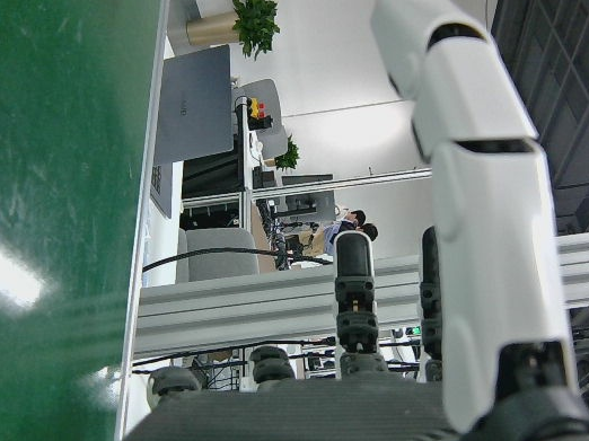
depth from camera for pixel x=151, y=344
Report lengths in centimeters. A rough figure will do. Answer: The camera is 47 cm from pixel x=151, y=344.
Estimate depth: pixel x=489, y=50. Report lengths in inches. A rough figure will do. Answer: Maybe 4 in.
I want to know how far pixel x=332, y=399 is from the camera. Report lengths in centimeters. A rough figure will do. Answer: Approximately 11 cm.
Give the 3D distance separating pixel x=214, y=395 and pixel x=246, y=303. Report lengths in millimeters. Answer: Looks like 361 mm.
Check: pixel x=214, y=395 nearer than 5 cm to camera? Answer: No
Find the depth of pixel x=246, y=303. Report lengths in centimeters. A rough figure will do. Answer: Approximately 47 cm.
